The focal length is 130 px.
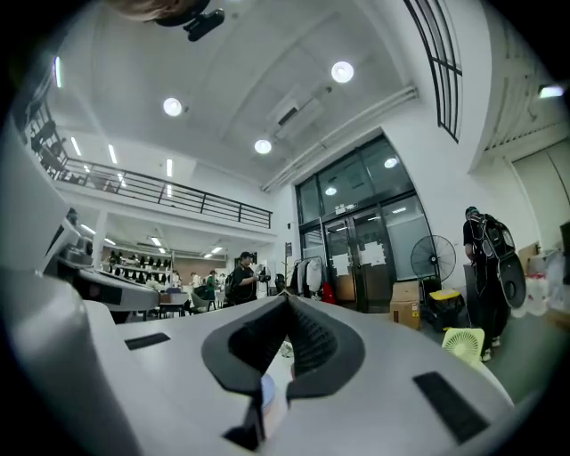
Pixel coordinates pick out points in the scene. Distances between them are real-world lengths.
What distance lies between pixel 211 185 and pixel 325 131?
15.338 feet

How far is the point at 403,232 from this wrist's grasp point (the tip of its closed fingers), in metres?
3.754

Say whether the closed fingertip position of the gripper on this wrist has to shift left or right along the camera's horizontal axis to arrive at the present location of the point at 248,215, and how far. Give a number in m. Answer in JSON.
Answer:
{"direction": "left", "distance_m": 1.633}

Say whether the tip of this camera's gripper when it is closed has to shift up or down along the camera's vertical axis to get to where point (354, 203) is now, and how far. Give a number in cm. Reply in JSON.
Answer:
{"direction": "up", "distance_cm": 85.1}

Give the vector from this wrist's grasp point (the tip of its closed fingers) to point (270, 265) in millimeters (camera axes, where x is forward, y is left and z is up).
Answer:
(5273, 736, -1358)

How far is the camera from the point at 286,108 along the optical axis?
121.28 inches

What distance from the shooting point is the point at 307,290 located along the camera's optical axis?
3.813 m

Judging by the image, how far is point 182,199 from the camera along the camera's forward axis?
3.774 m

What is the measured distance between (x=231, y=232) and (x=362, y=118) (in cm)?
552.2

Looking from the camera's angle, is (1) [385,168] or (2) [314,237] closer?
(1) [385,168]

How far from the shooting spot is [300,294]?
3754 mm

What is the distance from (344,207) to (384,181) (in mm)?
1389

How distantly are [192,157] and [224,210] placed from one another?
8.115 feet

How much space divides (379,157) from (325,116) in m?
2.310

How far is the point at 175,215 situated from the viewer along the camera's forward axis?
3.129 meters

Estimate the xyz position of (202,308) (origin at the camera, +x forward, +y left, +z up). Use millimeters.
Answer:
(2283, 1763, -1589)

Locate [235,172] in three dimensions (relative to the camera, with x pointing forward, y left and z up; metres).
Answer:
(5.295, 2.261, 2.513)

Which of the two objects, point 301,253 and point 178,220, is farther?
point 301,253

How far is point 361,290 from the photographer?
314.5 centimetres

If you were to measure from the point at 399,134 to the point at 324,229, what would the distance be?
3.601 meters

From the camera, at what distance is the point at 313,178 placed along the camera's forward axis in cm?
517.5

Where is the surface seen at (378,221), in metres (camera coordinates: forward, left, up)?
(3.133, -2.341, 0.257)

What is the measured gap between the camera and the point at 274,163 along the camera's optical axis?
20.284ft

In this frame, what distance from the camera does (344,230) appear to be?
3837 mm
